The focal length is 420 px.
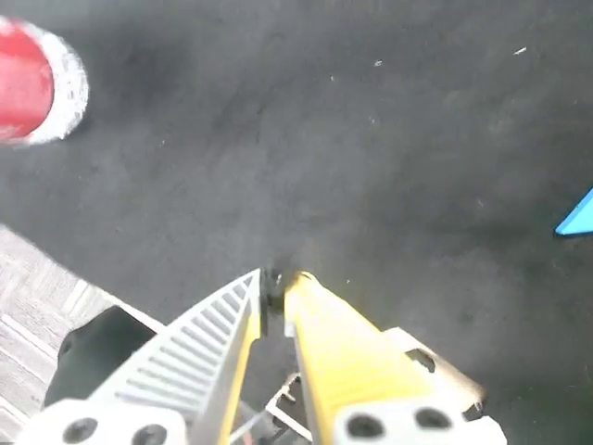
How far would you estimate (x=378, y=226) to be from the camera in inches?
9.57

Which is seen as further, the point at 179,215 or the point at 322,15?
the point at 179,215

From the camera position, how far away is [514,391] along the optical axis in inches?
9.97

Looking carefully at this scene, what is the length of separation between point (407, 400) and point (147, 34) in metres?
0.230

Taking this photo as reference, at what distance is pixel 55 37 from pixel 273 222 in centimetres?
16.4

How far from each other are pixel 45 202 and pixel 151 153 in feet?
0.255

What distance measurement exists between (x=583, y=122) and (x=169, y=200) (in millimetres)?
231

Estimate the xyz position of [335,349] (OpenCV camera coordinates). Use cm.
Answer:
(1.1, 3.0, 9.6)

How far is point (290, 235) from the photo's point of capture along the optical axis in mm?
251

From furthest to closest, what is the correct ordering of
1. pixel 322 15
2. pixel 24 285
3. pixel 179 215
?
pixel 24 285 > pixel 179 215 > pixel 322 15

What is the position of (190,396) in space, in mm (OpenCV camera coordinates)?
(-18, 34, 81)

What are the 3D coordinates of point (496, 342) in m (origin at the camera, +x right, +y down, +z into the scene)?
(0.123, 0.074, 0.249)

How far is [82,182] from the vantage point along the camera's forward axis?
25.9 centimetres

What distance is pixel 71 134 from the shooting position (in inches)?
10.03

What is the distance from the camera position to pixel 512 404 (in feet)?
0.836

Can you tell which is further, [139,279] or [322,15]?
[139,279]

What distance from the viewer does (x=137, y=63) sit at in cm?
23.9

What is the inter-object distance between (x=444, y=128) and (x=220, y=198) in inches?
5.17

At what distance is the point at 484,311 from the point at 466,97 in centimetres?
12.2

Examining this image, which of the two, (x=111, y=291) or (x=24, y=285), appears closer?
(x=111, y=291)

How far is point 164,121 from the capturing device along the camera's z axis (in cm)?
24.5

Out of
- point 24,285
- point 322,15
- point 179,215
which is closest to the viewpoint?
point 322,15

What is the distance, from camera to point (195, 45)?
23.4 centimetres
